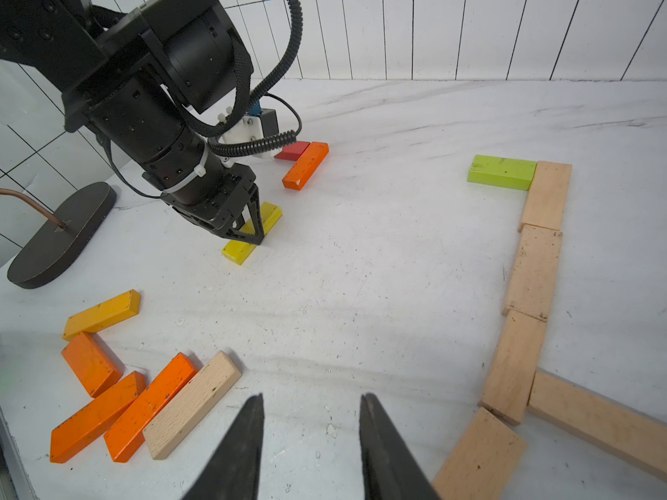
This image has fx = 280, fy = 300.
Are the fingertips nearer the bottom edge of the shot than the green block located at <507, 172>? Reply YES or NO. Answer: YES
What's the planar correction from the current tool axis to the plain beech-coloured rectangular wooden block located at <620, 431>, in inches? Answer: right: 7.3 in / down: 3.1 in
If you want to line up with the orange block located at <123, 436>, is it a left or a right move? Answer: left
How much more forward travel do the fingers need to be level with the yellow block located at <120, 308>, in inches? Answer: 8.3 in
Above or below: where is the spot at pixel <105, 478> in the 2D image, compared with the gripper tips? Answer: below
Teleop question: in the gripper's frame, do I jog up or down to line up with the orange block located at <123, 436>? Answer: down
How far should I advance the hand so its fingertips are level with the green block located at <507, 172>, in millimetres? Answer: 247 mm
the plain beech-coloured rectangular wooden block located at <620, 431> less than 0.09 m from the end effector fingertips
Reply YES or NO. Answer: NO
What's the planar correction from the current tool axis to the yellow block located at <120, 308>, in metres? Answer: left: 0.232 m / down: 0.123 m
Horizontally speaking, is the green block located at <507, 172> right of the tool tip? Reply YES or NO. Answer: YES
